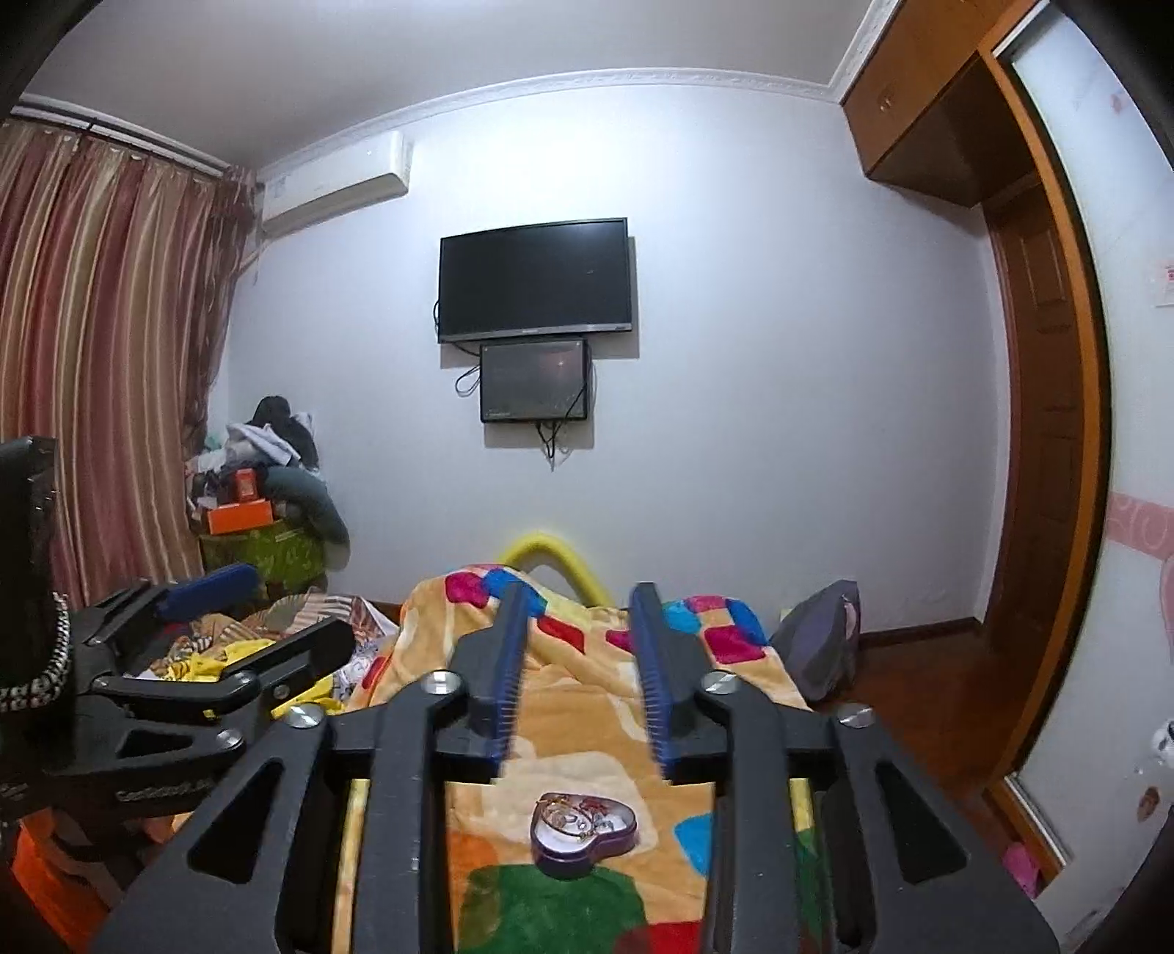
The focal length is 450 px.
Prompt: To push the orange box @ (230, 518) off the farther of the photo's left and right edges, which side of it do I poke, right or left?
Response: Left.

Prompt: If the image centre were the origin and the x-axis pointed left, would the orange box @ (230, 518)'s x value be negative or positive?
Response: Positive.

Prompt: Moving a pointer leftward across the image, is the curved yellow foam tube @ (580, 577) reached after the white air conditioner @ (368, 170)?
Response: No.

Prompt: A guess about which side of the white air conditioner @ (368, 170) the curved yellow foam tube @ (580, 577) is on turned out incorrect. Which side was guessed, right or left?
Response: Left.

